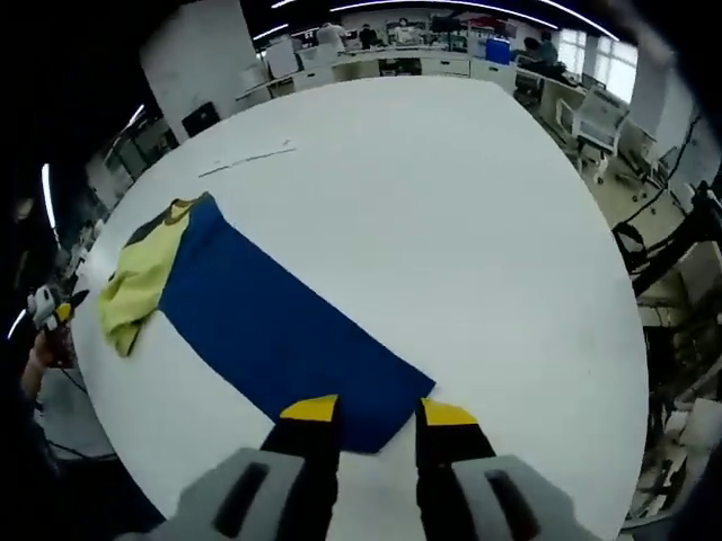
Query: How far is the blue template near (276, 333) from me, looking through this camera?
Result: 16.9 cm
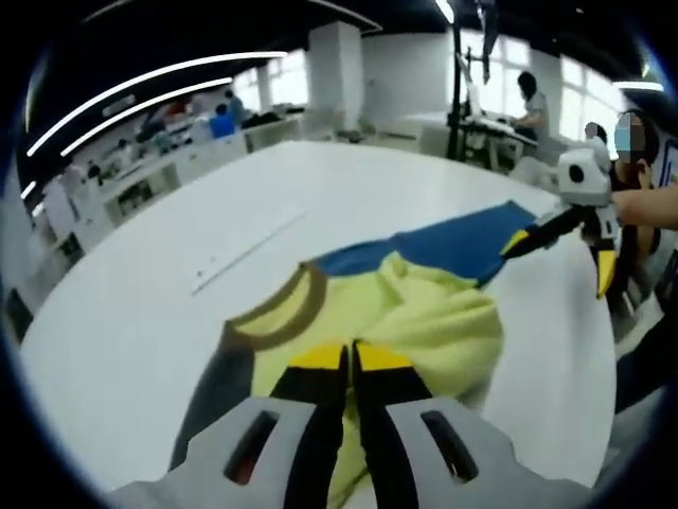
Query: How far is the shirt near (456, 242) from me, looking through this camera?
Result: 29.9 cm
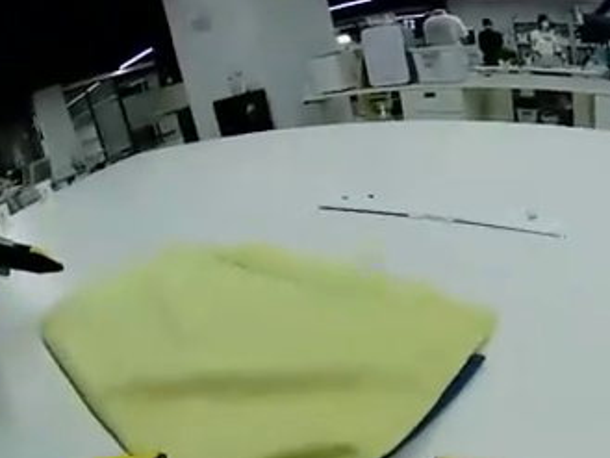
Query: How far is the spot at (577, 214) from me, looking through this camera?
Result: 35.1 cm
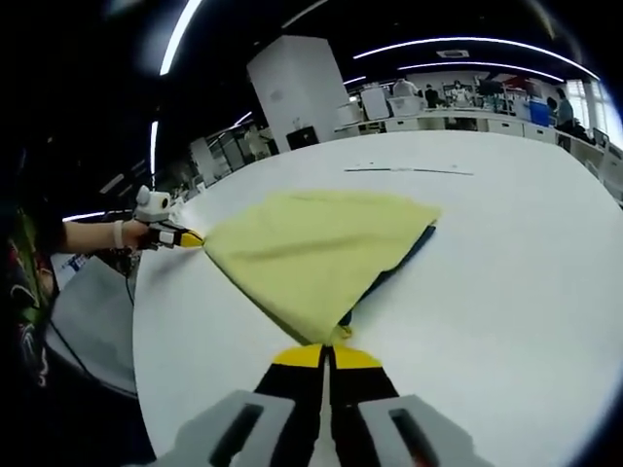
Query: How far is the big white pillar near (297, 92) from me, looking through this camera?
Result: 222.7 cm
